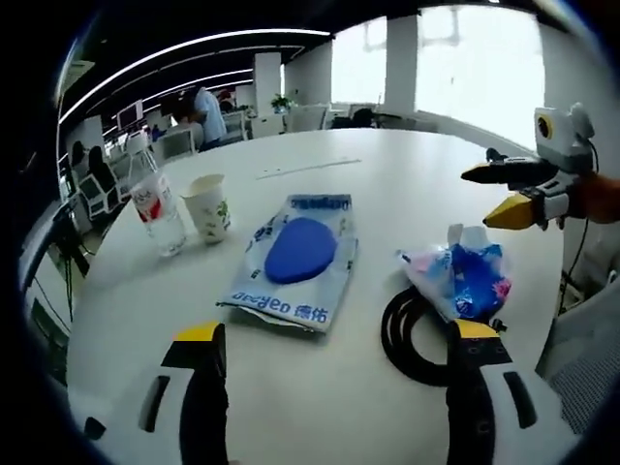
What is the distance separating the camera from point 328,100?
379.5 cm

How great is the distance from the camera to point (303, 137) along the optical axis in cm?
85.1

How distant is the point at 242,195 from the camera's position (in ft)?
1.236

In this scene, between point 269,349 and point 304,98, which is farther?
point 304,98

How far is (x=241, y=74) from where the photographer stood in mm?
3948

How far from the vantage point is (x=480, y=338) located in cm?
7.0

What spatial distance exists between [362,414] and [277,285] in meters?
0.144

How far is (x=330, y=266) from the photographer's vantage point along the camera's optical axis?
0.721 ft

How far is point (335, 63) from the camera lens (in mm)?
3165

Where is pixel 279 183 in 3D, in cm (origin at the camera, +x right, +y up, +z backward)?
(-10.6, 11.7, -41.5)

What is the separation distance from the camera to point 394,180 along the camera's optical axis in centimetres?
43.4

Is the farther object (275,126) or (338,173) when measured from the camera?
(275,126)

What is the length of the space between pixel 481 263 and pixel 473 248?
0.84 inches

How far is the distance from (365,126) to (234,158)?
221.5 centimetres

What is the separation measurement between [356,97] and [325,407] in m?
4.136

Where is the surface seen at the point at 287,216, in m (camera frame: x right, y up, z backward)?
(-0.061, 0.032, -0.291)

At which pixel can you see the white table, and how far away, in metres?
(407, 184), 0.420 metres

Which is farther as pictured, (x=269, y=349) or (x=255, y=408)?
(x=269, y=349)
